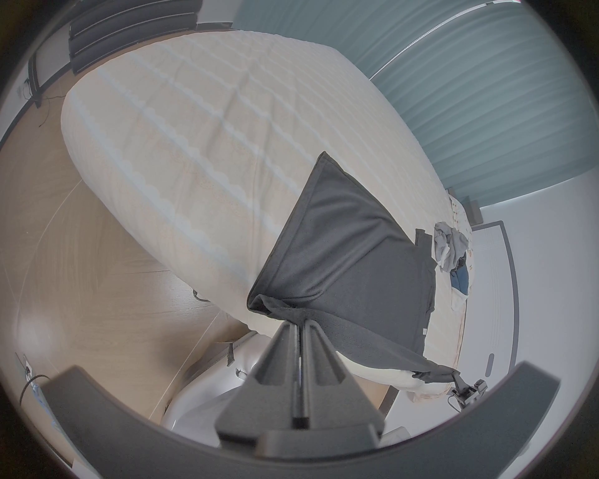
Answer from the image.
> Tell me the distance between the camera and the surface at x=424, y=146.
Close to 1144 mm.
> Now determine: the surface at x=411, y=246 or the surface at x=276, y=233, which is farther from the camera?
Probably the surface at x=411, y=246.
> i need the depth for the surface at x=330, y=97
Maybe 380 mm.
